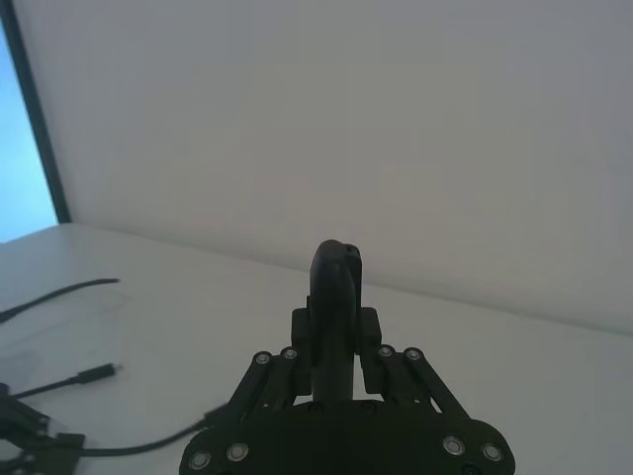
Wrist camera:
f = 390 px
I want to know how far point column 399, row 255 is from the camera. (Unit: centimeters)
44.5 centimeters
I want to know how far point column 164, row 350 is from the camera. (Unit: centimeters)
34.2 centimeters
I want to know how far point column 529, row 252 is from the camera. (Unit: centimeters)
38.8 centimeters
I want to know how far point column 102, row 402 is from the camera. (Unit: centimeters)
29.5 centimeters
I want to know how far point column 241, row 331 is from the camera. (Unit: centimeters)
36.0 centimeters
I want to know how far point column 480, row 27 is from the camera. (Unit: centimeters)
33.8 centimeters
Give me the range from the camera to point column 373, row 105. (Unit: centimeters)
39.6 centimeters
